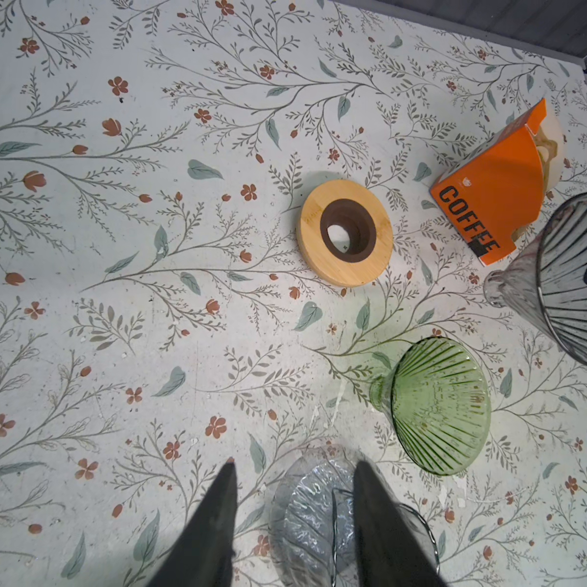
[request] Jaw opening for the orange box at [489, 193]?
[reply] It's about 8.2 cm across.
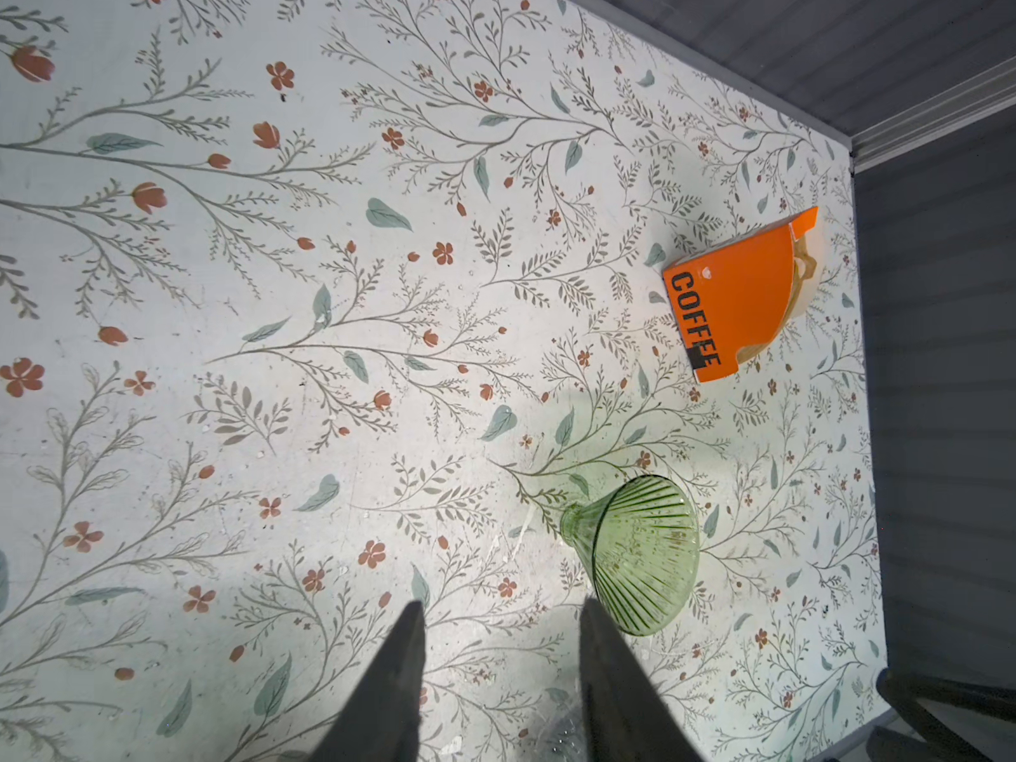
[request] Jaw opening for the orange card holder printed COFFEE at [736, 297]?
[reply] It's about 8.1 cm across.
